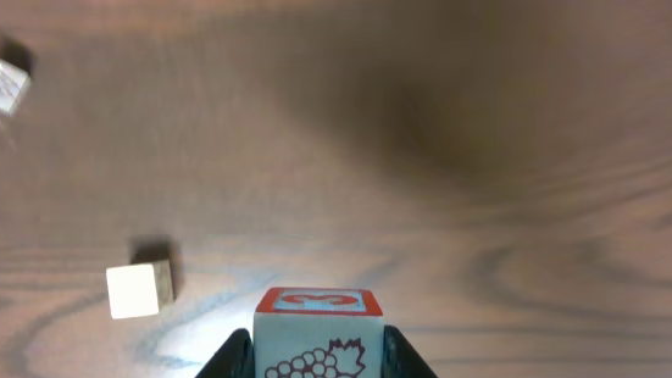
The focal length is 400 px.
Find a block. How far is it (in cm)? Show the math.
Position in the image: (317, 324)
Edges: (255, 363), (381, 363)
Size in pixels = 381 - 255 = 126 px
Physical size ≈ 2.7 cm
Distance from the camera = focal length × physical size / size in pixels = 400 × 2.7 / 126 = 8.6 cm
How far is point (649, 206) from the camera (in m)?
0.263
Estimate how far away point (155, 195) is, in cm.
27.7
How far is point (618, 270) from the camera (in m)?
0.263
